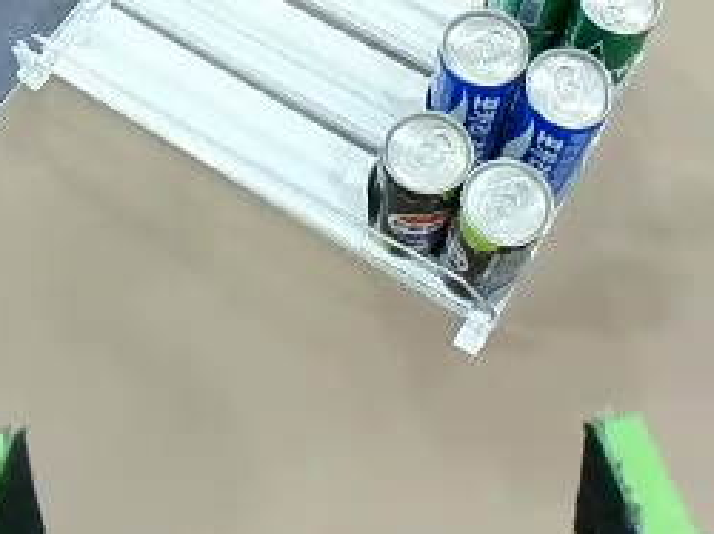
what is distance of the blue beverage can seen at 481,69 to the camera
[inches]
22.7

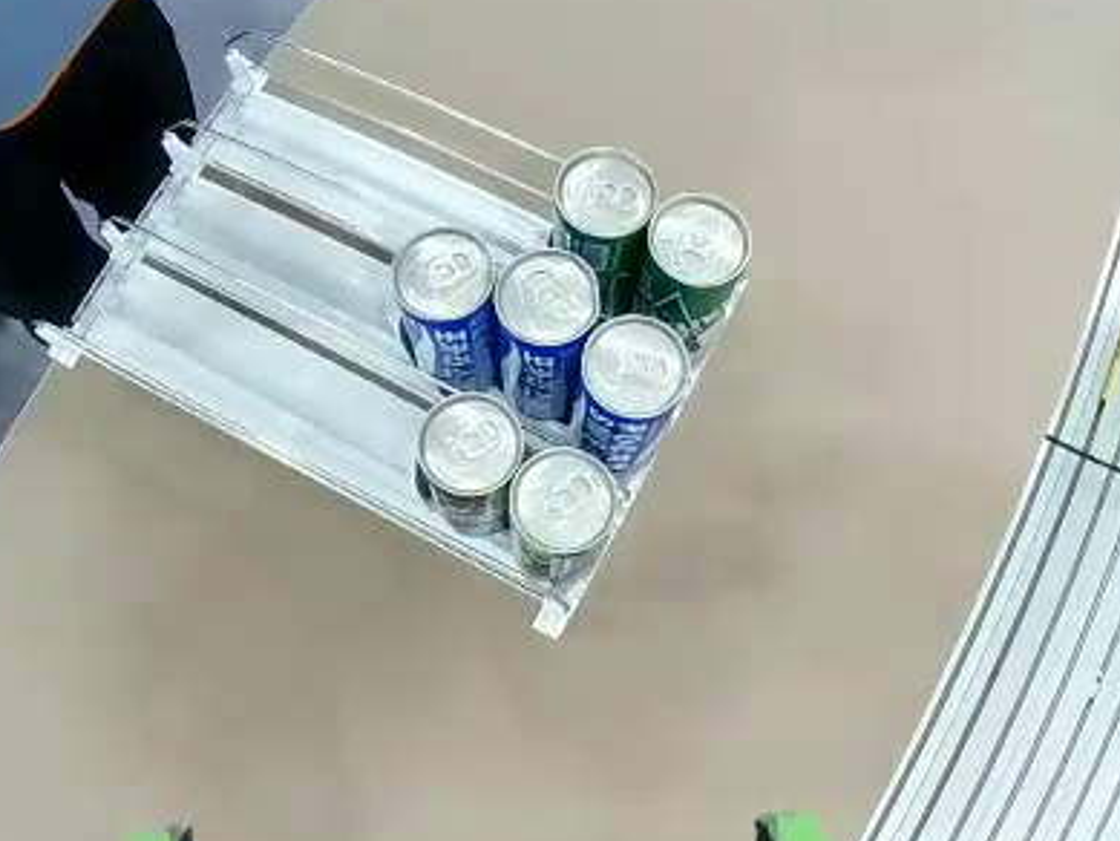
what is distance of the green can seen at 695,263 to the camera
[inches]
19.3

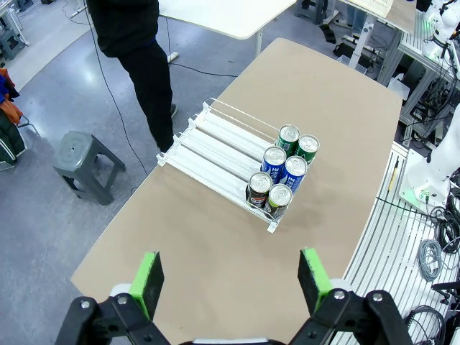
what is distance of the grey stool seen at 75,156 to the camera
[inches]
50.7

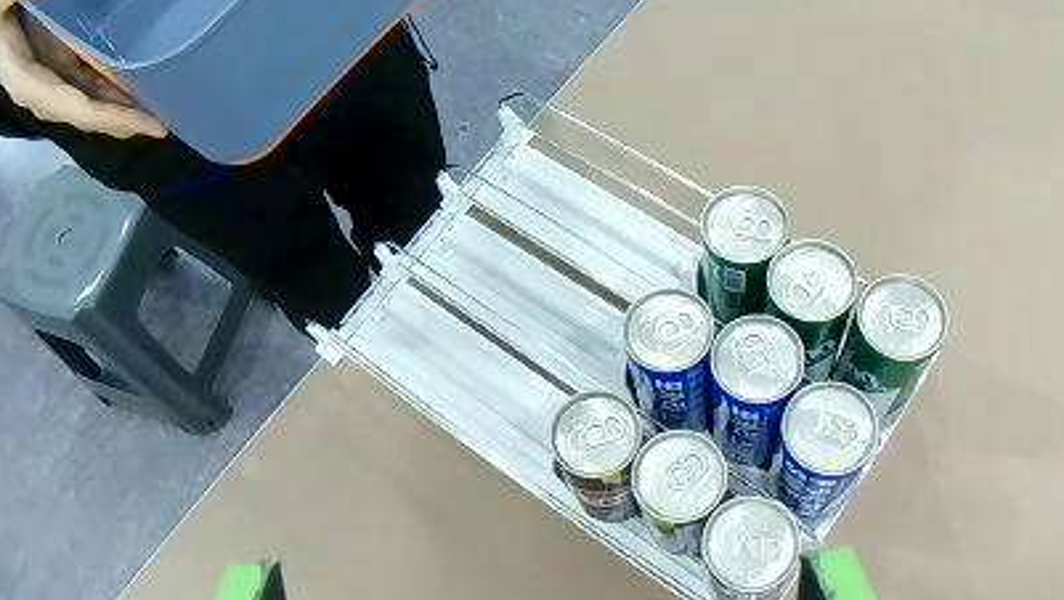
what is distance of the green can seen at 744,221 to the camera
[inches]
21.7

